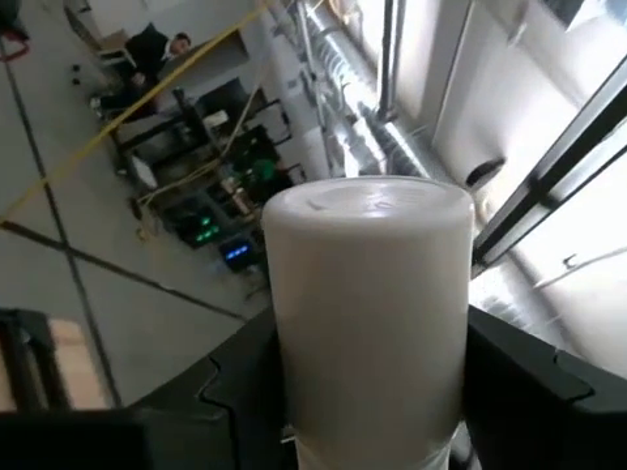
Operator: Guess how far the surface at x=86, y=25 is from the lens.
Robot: Approx. 440.0 centimeters.
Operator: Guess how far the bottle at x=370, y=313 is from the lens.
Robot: Approx. 7.2 centimeters.
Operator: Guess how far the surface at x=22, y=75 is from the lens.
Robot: Approx. 320.9 centimeters.
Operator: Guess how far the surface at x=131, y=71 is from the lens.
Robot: Approx. 443.7 centimeters.
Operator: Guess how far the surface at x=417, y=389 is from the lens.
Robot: Approx. 7.7 centimeters.
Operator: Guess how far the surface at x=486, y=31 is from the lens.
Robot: Approx. 297.2 centimeters.
